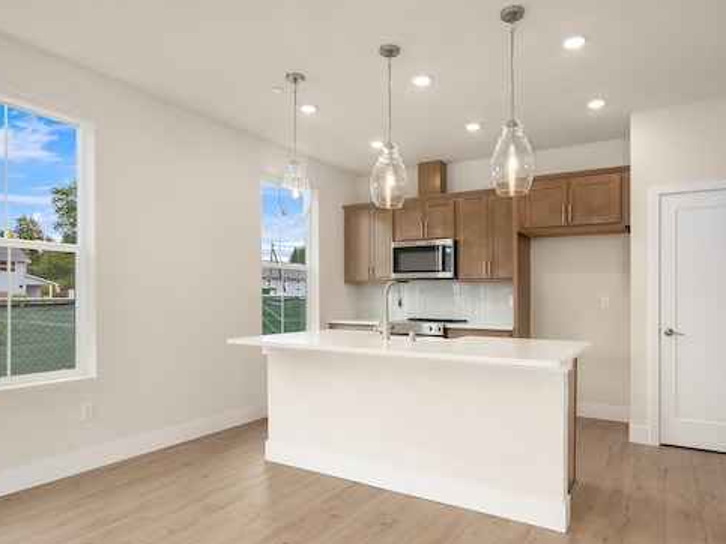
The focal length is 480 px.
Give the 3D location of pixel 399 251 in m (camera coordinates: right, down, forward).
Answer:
(0.43, -0.23, 5.62)

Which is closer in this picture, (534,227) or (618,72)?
(618,72)

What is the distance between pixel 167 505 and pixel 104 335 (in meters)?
1.38

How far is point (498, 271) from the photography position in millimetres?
4965

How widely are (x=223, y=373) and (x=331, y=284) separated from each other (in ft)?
6.07

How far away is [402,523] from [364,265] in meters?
3.68

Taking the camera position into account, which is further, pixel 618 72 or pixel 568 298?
pixel 568 298

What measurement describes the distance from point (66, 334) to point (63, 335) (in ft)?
0.07

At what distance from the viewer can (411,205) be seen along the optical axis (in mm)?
5617

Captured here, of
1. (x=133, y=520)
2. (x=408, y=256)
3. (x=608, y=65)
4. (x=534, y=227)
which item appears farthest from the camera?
(x=408, y=256)

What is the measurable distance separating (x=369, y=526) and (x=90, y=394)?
2.23m

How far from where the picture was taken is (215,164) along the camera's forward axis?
4.54m

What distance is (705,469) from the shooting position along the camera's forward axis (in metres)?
3.26

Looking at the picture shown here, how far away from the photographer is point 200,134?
173 inches

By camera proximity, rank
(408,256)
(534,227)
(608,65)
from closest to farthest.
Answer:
(608,65) → (534,227) → (408,256)

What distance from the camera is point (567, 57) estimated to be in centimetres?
312

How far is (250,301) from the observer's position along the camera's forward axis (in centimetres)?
483

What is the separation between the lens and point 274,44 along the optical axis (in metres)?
3.08

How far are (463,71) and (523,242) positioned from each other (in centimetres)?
223

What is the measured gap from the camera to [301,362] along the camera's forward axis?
3476mm

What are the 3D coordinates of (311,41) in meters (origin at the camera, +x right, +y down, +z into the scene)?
(-0.31, -1.42, 3.03)

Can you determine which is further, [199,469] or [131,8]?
[199,469]

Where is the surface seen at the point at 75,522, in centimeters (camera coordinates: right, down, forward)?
(-155, 136, 269)
